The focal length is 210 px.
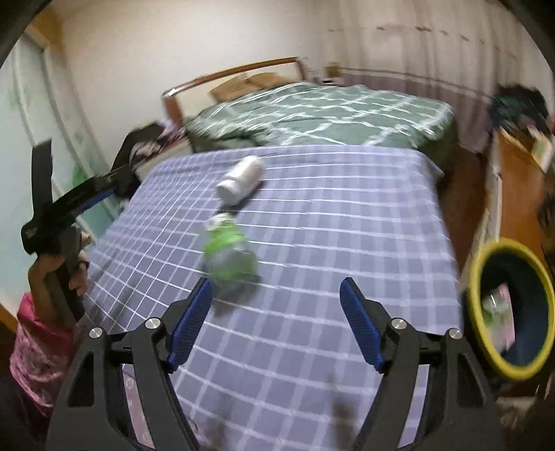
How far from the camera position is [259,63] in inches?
82.52

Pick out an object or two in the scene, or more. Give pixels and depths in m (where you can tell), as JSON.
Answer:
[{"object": "white bottle", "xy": [241, 179], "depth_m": 0.305}, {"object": "bin", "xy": [482, 278]}, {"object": "green-labelled bottle", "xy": [229, 250], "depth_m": 0.191}]

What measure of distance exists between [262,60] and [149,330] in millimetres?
2996

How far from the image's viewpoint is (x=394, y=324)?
6.9 cm

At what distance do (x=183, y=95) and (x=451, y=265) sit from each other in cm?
246.6

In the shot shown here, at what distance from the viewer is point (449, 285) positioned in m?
0.151

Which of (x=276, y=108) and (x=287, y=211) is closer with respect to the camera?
(x=287, y=211)

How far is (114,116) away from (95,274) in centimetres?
217.1

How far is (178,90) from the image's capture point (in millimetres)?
1744

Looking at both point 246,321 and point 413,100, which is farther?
point 413,100

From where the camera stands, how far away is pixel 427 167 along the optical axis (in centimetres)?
27.9

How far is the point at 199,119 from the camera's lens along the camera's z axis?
1799 millimetres

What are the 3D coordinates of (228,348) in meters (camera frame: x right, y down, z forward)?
(-0.042, 0.108, 0.166)

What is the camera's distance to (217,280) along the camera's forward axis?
8.73 inches

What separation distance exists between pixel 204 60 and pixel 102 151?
148.1 cm

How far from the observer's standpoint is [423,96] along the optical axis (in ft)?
5.911

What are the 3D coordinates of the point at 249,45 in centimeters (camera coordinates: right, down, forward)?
(-32.0, -225.7, 191.5)
